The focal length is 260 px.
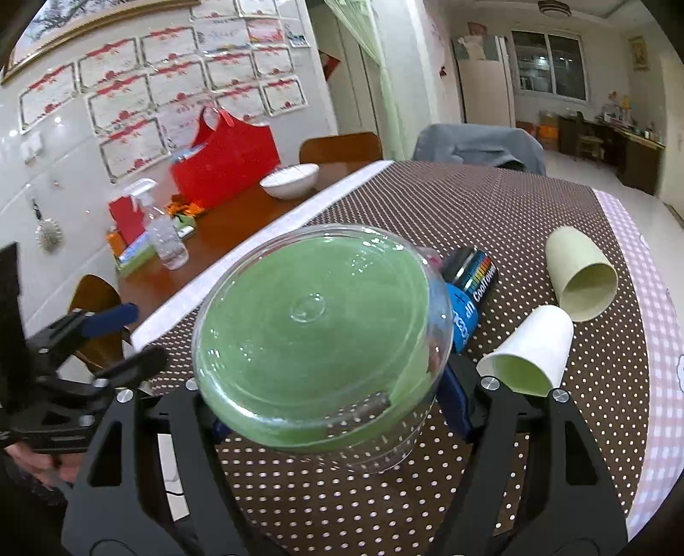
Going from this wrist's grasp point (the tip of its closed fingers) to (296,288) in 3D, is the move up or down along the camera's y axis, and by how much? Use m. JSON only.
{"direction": "up", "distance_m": 0.030}

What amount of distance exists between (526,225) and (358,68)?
7.601 feet

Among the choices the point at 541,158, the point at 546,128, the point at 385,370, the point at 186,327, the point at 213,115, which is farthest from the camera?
the point at 546,128

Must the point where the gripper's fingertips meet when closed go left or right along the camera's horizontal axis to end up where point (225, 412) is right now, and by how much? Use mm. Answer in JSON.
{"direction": "left", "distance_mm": 31}

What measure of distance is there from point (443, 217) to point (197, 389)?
447 mm

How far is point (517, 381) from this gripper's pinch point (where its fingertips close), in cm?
16.2

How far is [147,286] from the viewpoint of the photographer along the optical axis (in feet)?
1.560

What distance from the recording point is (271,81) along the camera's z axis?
109.7 centimetres

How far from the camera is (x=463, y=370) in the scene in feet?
0.257

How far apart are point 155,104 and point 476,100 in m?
3.724

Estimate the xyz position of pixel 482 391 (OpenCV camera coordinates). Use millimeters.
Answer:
(44, 40, 68)

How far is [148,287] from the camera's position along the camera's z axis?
0.470 meters

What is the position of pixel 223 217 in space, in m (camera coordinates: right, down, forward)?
(-0.342, -0.133, 0.698)

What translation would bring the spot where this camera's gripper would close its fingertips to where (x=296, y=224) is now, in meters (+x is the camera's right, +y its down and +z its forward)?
(-0.096, -0.117, 0.399)

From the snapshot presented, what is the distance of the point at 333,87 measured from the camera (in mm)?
2068

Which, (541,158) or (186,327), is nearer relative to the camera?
(186,327)

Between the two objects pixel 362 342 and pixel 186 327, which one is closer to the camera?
pixel 362 342

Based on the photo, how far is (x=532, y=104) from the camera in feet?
10.080

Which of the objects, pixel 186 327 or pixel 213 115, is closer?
pixel 186 327

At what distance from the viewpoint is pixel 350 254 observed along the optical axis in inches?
3.18

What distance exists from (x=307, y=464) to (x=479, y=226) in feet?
1.331

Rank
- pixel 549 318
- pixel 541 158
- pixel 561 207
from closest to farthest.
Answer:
1. pixel 549 318
2. pixel 561 207
3. pixel 541 158

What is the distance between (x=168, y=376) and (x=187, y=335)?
7.4 cm

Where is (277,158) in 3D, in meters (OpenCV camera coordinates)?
(-0.272, -0.438, 1.018)

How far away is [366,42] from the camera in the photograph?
1.573 m

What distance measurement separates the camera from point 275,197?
27.65 inches

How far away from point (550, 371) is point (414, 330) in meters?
0.142
